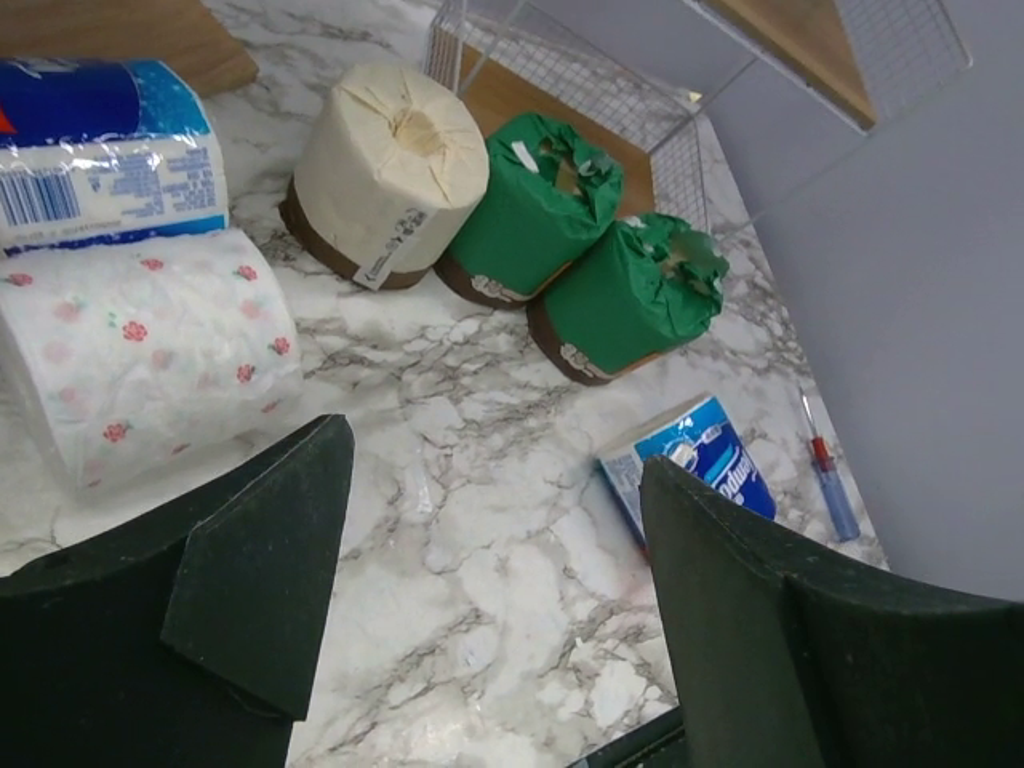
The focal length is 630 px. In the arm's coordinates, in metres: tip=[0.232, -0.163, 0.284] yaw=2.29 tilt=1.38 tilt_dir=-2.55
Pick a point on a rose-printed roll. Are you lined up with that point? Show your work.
Rose-printed roll: at (148, 351)
Going straight down, the gripper lands at: (241, 606)
Gap right in the image ≈ -0.079 m
Gap up in the image ≈ 0.090 m
Image right, in the arm's axes = (cos(yaw), sin(yaw)) = (cos(2.29), sin(2.29)) = (-0.659, 0.752)
Image up, in the arm's axes = (-sin(yaw), cos(yaw)) = (-0.752, -0.659)
Move = gap right × image right + gap up × image up = -0.079 × (-0.659, 0.752) + 0.090 × (-0.752, -0.659) = (-0.016, -0.119) m
Goal = tip + move = (0.232, -0.163) + (-0.016, -0.119) = (0.216, -0.282) m
Distance to move = √((-0.016)² + (-0.119)²) = 0.120 m
Lined up (within 0.02 m)? 0.120 ≥ 0.02, so no
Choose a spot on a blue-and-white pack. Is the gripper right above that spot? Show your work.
Blue-and-white pack: at (108, 144)
Going straight down, the gripper lands at: (241, 606)
Gap right in the image ≈ -0.120 m
Gap up in the image ≈ 0.190 m
Image right, in the arm's axes = (cos(yaw), sin(yaw)) = (cos(2.29), sin(2.29)) = (-0.659, 0.752)
Image up, in the arm's axes = (-sin(yaw), cos(yaw)) = (-0.752, -0.659)
Move = gap right × image right + gap up × image up = -0.120 × (-0.659, 0.752) + 0.190 × (-0.752, -0.659) = (-0.064, -0.215) m
Goal = tip + move = (0.232, -0.163) + (-0.064, -0.215) = (0.168, -0.378) m
Distance to move = √((-0.064)² + (-0.215)²) = 0.224 m
Lined up (within 0.02 m)? 0.224 ≥ 0.02, so no
